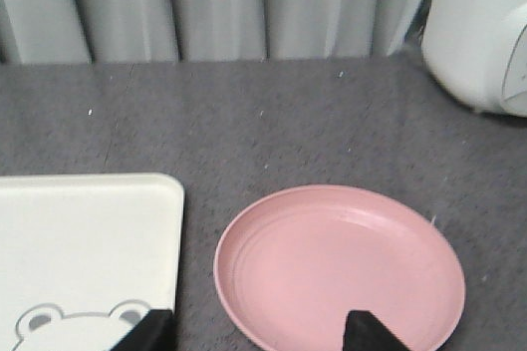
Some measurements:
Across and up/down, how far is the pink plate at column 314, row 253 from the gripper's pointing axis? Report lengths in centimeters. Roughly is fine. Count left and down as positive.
-5, 11
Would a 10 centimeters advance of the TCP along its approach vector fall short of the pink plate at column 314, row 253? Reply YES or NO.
YES.
